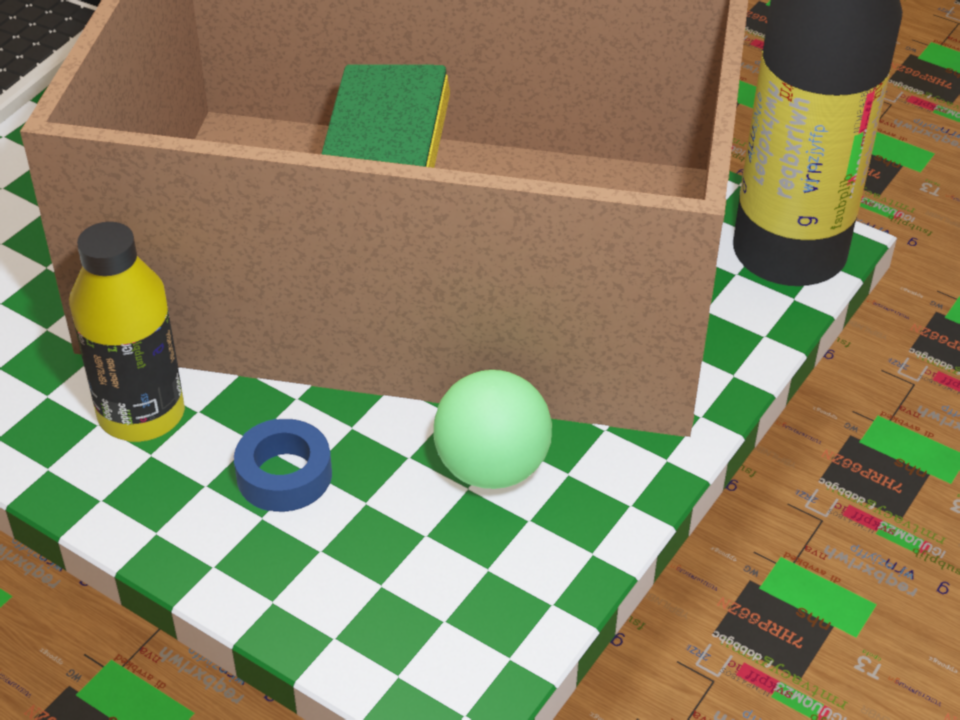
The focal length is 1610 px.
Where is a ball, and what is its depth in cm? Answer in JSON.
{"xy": [492, 429], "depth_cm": 87.3}
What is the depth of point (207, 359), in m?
0.976
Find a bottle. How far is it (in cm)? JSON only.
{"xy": [125, 337], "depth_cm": 88.4}
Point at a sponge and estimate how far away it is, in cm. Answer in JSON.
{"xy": [389, 114], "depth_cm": 101.7}
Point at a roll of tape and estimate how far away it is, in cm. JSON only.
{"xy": [289, 485], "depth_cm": 89.5}
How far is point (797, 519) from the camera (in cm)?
182.7
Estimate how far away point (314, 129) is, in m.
1.150
